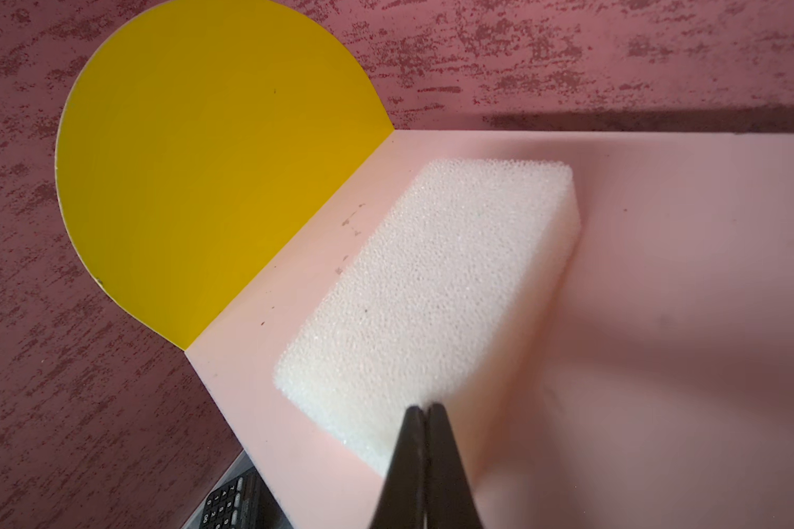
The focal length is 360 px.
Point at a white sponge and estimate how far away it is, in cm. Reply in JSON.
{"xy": [420, 329], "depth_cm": 11.5}
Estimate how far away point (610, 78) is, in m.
0.269
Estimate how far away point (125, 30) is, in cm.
16.6
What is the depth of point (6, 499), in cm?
47.5
